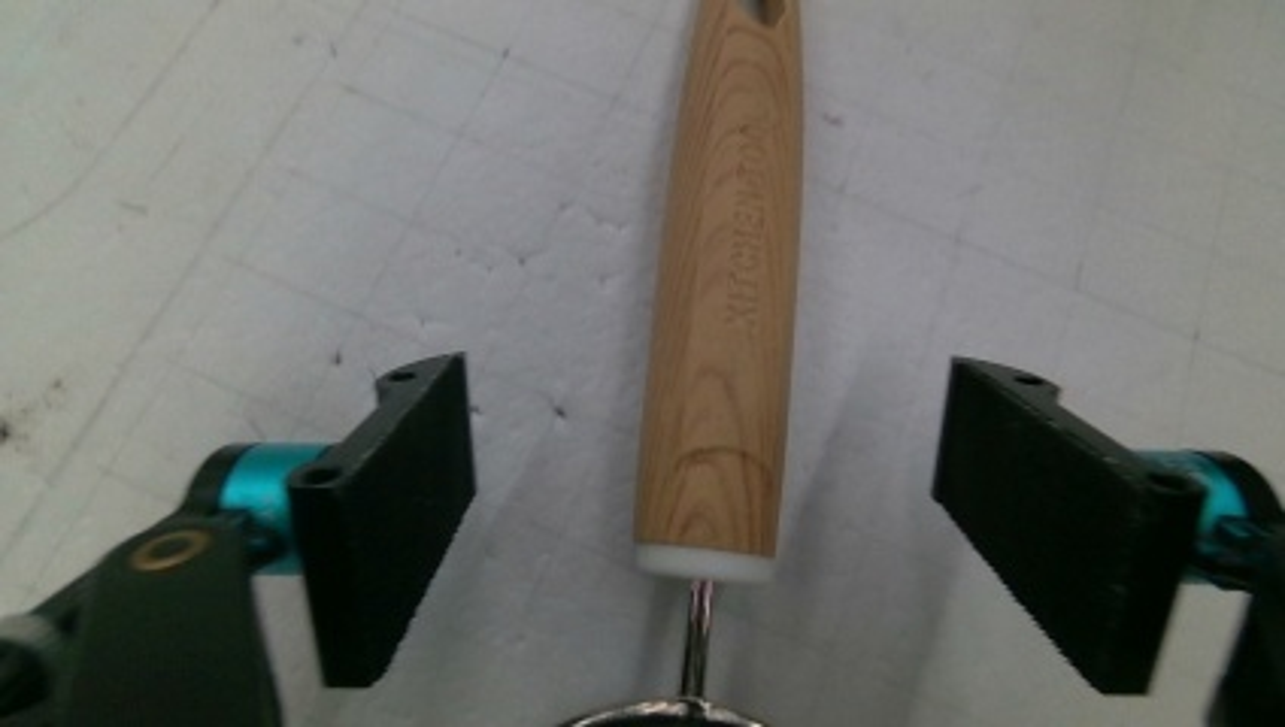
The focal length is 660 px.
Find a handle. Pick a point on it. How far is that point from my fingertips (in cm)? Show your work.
Where the fingertips would meet: pixel (698, 407), depth ≈ 11.4 cm
Handle: pixel (725, 286), depth ≈ 10.1 cm
Forward = object depth - fingertip depth = 10.1 - 11.4 = -1.3 cm
Right of the fingertips ≈ 0.3 cm
Down from the fingertips ≈ -1.9 cm
Straight-line distance = √(forward² + right² + down²) = √((-1.3)² + 0.3² + (-1.9)²) = 2.3 cm
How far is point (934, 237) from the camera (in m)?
0.13
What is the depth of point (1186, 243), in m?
0.13
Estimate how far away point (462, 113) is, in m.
0.13
